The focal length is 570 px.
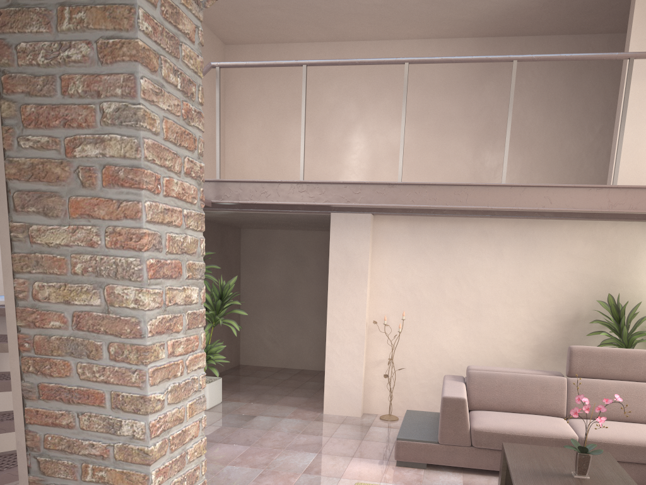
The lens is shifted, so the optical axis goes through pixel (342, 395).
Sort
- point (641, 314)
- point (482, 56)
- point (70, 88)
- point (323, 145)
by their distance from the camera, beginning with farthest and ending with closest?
point (323, 145)
point (641, 314)
point (482, 56)
point (70, 88)

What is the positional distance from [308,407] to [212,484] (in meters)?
2.46

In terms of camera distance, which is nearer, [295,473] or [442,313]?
[295,473]

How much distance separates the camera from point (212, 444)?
4814 millimetres

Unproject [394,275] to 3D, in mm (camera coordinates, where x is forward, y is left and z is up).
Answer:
(5764, -526, 1213)

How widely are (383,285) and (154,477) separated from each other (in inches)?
174

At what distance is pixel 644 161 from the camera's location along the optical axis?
5.23 m

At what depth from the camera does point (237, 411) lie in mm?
5950

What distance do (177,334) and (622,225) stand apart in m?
4.86

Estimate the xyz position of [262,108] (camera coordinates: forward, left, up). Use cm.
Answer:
(745, 105, 374)

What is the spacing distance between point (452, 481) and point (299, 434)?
160 cm

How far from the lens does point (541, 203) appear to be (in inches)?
186

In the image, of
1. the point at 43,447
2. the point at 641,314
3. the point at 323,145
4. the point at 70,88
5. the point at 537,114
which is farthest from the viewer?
the point at 323,145

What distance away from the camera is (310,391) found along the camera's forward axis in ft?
23.3

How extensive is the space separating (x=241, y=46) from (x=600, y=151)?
15.3ft

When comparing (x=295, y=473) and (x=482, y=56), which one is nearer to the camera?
(x=295, y=473)

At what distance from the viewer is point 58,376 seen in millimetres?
1695

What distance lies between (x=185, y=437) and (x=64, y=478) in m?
0.38

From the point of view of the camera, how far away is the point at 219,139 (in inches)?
202

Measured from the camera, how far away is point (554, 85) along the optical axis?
676cm

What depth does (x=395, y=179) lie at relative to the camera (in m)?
7.31

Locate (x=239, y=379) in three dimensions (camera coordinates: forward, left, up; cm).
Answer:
(768, 138, 22)

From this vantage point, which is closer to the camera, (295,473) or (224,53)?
(295,473)
